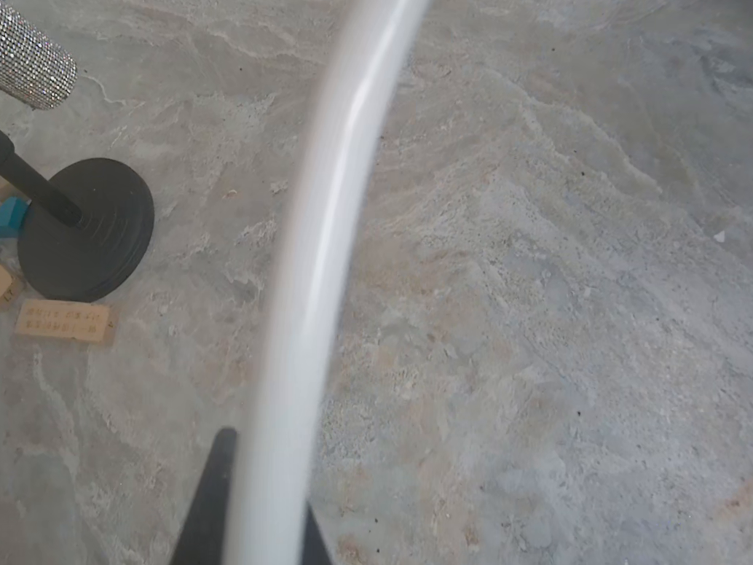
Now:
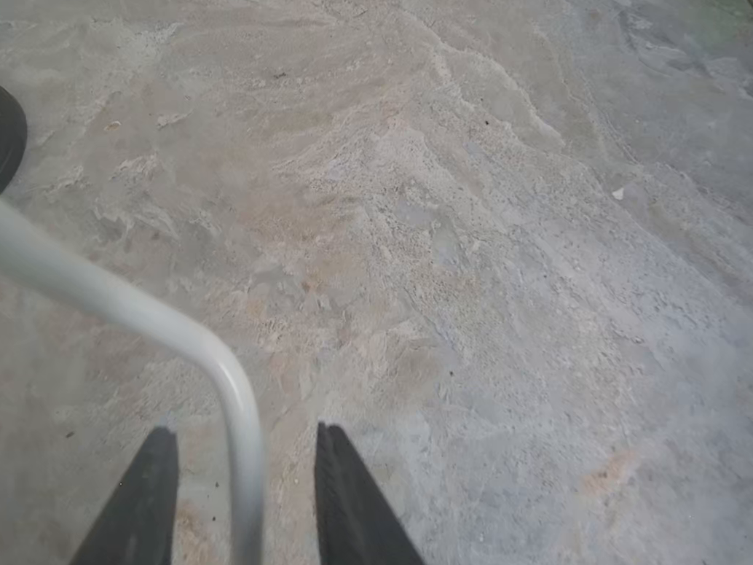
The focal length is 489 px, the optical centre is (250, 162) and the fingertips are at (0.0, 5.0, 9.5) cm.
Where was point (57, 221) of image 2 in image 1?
[194, 286]
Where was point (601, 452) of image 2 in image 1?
[731, 482]
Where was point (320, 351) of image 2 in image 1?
[453, 396]
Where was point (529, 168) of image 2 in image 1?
[629, 216]
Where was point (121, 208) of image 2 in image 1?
[250, 271]
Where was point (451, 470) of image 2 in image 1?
[590, 502]
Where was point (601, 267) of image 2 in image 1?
[711, 308]
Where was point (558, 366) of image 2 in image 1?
[681, 403]
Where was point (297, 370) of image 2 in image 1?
[434, 415]
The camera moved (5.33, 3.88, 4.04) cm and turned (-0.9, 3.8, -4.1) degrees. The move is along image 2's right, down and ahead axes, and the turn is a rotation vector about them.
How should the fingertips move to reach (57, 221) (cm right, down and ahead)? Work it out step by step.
Match in image 1: (194, 286)
Lens distortion: small
With the camera's turn undone = (194, 286) rotated by (0.9, -3.8, 4.1) degrees = (153, 274)
Shift in x = 153 - 57 = 96 px
Pixels from centre = 153 - 250 = -97 px
Depth = (focal length · move right - pixels from centre · move ahead) / shift = (489 · 5.33 - (-97) · 4.04) / 96 = (2606.37 - (-391.88)) / 96 = 2998.25 / 96 = 31.2 cm
Right of the camera ≈ -12.3 cm
Down from the camera ≈ 3.5 cm
Offset = (right, down, depth) - fingertips = (-12.3, 3.5, 31.2) - (0.0, 5.0, 9.5) = (-12.3, -1.5, 21.7) cm
Would closing now pinch that exact spot? no
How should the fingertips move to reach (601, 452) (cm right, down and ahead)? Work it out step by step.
Match in image 1: (731, 482)
Lens distortion: small, but non-square pixels can throw off triangulation
Depth ≈ 21.2 cm
Right of the camera ≈ 15.3 cm
Down from the camera ≈ 11.8 cm
Offset = (right, down, depth) - fingertips = (15.3, 11.8, 21.2) - (0.0, 5.0, 9.5) = (15.3, 6.8, 11.7) cm
Would closing now pinch that exact spot? no
